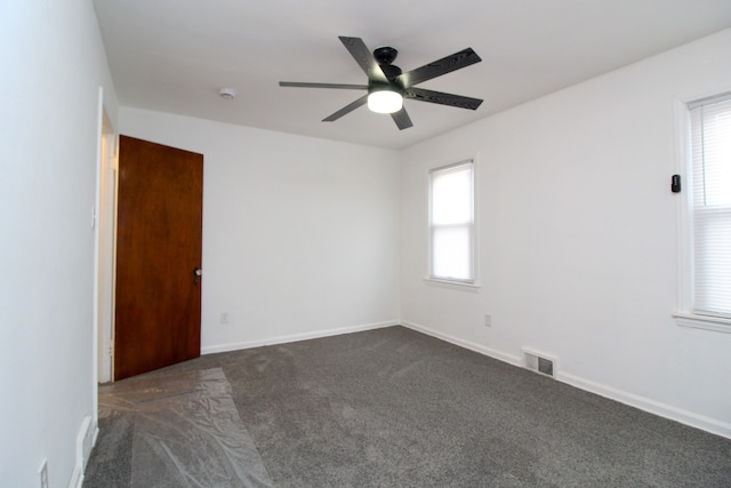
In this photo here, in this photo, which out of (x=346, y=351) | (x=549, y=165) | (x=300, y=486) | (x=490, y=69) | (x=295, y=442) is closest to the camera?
(x=300, y=486)

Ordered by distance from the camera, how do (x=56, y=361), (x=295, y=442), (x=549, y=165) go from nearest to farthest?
1. (x=56, y=361)
2. (x=295, y=442)
3. (x=549, y=165)

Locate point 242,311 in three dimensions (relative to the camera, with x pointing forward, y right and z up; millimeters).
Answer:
(4059, -1425, -782)

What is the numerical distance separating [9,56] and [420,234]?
4267 millimetres

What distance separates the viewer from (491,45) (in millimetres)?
2412

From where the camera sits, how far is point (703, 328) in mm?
2340

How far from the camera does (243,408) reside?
2.58 m

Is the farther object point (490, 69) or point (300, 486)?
point (490, 69)

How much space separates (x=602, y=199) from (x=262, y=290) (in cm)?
357

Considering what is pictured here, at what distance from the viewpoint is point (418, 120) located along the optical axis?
3.91 meters

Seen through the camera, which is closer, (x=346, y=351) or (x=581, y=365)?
(x=581, y=365)

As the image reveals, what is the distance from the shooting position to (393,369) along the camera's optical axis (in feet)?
11.1

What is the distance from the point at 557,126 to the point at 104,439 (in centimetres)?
418

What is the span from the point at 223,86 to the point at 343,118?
1.24 metres

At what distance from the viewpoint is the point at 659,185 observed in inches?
99.7

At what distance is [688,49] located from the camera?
94.6 inches

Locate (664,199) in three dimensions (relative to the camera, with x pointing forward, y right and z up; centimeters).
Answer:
(251, 215, 32)

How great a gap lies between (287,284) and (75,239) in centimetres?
272

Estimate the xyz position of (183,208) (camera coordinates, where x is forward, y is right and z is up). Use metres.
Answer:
(3.58, -1.86, 0.36)

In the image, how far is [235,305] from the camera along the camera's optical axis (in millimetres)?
4023

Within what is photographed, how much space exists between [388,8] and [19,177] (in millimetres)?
1926

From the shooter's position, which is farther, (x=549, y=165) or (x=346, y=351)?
(x=346, y=351)

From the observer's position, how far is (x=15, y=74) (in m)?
0.99
